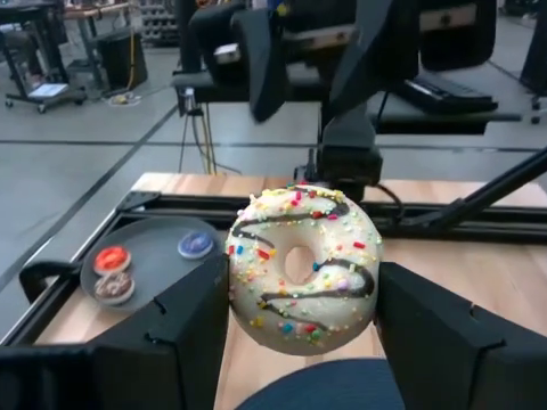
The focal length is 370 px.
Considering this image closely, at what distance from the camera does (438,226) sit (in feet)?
1.774

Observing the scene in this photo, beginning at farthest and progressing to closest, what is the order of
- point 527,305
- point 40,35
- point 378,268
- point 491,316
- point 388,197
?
point 40,35 > point 388,197 > point 527,305 > point 378,268 > point 491,316

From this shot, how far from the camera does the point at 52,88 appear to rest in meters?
3.887

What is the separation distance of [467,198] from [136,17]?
4.796 meters

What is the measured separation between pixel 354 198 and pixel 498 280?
21.6cm

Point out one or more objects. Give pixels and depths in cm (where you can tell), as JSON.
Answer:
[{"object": "grey plate", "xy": [149, 268], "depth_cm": 51.9}, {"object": "sprinkled white donut", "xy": [301, 270]}]

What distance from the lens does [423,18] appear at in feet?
0.697

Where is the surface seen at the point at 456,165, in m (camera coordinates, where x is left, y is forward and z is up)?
(-1.228, 2.479, 0.264)

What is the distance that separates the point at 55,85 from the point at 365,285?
4.705 meters

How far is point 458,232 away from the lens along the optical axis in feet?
1.778

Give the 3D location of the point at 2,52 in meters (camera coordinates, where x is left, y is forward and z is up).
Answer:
(2.717, 3.658, 1.527)

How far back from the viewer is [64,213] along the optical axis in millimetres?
2250

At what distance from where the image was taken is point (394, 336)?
0.088 metres

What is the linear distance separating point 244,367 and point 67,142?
3347 mm

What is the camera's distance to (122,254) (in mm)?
522

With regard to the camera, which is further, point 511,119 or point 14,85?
point 14,85

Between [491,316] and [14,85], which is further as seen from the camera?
[14,85]

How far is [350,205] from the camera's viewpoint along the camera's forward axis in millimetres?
109
